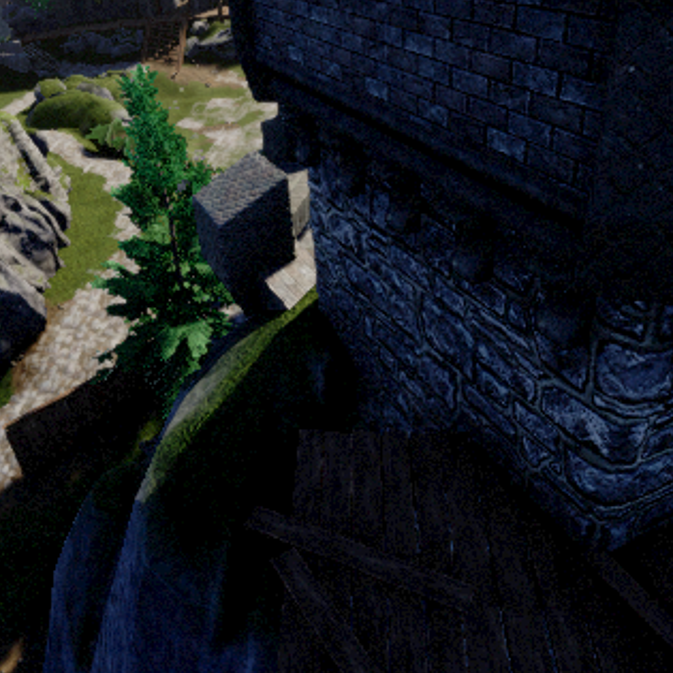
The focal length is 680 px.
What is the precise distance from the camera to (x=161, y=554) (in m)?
8.05

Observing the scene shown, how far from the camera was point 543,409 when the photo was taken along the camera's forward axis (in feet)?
19.7

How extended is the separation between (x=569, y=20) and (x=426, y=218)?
288cm

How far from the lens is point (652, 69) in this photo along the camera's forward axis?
3.40m

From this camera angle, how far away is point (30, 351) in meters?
23.0

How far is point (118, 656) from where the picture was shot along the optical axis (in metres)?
9.30

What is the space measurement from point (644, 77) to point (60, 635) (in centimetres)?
1468

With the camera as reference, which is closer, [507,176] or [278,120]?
[507,176]

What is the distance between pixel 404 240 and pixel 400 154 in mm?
1392

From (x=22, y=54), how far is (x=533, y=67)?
57712 millimetres

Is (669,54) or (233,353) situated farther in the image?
(233,353)

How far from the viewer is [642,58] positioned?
11.1ft

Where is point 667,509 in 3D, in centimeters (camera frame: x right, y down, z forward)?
(258, 136, 629)

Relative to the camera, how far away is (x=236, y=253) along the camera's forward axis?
34.8 feet

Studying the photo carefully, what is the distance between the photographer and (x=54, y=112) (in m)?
38.7

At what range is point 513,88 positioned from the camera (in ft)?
13.9

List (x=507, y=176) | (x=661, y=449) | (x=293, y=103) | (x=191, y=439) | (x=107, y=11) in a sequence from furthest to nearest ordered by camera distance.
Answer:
1. (x=107, y=11)
2. (x=191, y=439)
3. (x=293, y=103)
4. (x=661, y=449)
5. (x=507, y=176)

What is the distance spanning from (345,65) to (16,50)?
5577cm

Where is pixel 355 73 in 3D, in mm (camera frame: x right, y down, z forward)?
(118, -2217, 5715)

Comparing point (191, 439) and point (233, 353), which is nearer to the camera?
point (191, 439)

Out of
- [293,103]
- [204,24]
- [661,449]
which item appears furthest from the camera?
[204,24]

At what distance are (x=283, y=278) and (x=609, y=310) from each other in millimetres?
6492

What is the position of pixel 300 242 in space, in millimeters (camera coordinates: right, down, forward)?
(-772, -1785, 12695)
